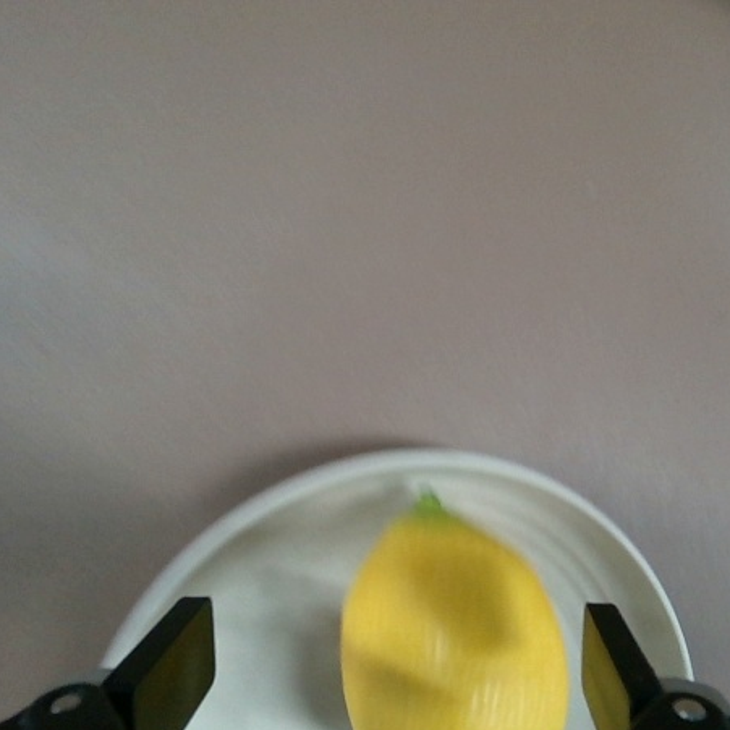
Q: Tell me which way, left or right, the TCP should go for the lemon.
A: Going by the photo, right.
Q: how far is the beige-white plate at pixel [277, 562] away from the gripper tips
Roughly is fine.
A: That's about 5 centimeters.
